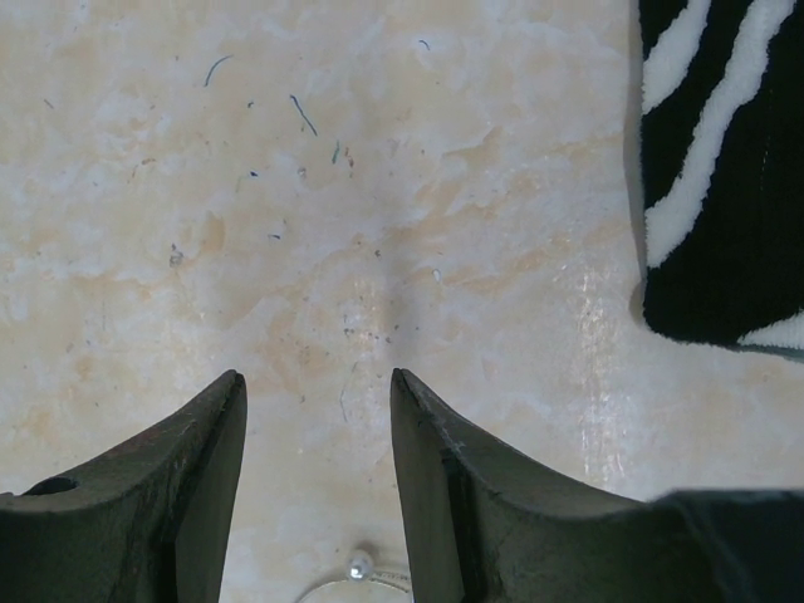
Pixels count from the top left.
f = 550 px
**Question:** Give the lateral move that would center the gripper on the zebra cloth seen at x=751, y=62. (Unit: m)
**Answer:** right by 0.161

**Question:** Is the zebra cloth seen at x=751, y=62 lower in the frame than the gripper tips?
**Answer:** no

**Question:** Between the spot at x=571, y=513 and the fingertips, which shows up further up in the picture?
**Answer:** the fingertips

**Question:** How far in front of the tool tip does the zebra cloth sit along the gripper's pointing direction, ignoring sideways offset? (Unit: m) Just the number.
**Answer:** 0.117

